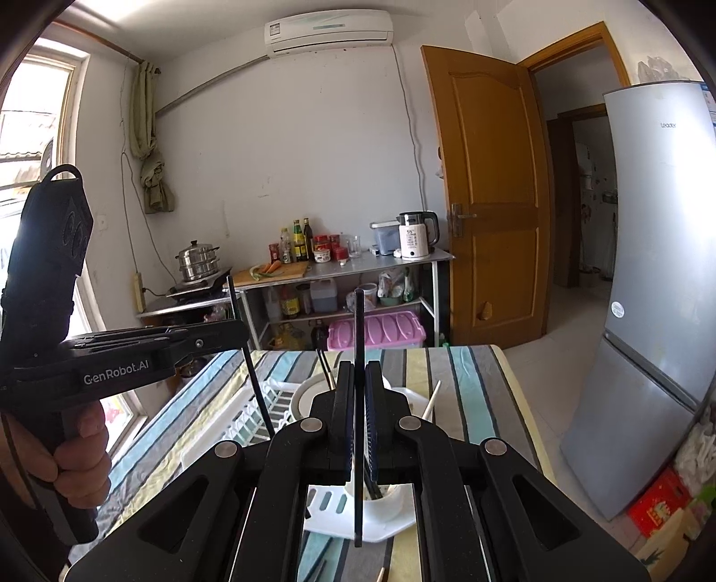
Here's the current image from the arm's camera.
1. Distance from pixel x=522, y=208 to pixel x=274, y=196? Use m.
1.55
2. What distance separates pixel x=509, y=360 from pixel x=467, y=221? Use m.
0.95
3. What is the distance between the camera and pixel x=401, y=153? Use m.
1.58
4. Is pixel x=509, y=360 more than 1 m from where the picture was taken? (yes/no)
Yes
5. Could you estimate how far pixel x=467, y=221 is from the camera? Use m.
1.39
6. Please identify which of pixel x=522, y=208 and pixel x=274, y=196 is nearest the camera.
pixel x=522, y=208
